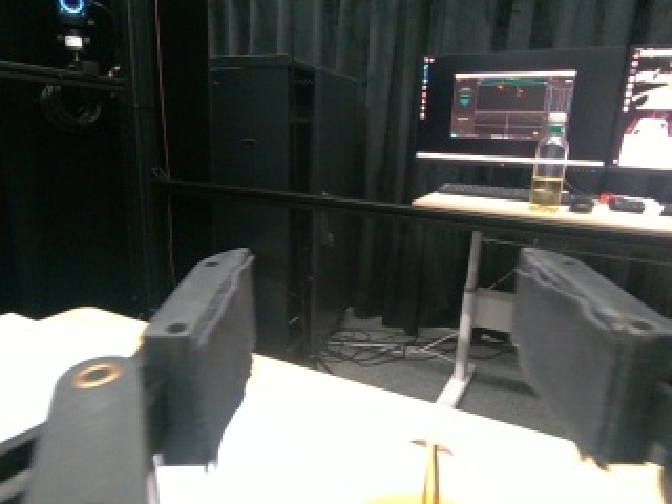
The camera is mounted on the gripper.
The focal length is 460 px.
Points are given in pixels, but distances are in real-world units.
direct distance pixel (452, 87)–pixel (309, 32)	3 ft
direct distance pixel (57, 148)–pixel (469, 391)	5 ft
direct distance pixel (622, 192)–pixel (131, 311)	6 ft
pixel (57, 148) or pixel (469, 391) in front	pixel (57, 148)
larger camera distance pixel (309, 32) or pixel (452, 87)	pixel (309, 32)
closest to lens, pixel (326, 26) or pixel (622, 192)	pixel (622, 192)
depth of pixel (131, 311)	5 ft
